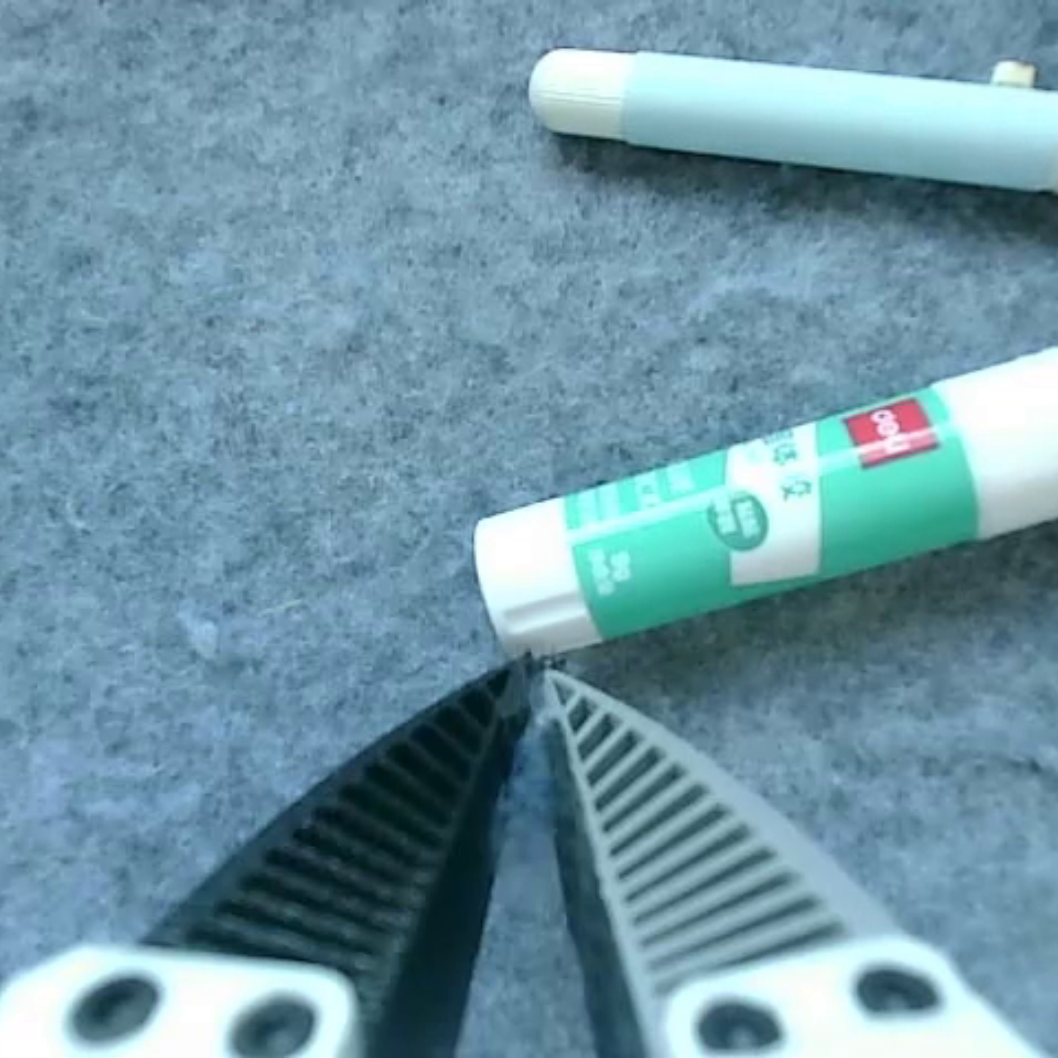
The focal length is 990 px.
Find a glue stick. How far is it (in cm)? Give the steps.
Position in the image: (1048, 435)
Opposite edges: (803, 426), (845, 575)
Size in the image = √((845 − 803)² + (575 − 426)²) = 155 px
True size ≈ 2.2 cm
Depth = focal length × true size / size in the image = 990 × 2.2 / 155 = 14.1 cm
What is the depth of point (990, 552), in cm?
14.8
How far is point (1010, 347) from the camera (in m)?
0.152
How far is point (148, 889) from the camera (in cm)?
16.6
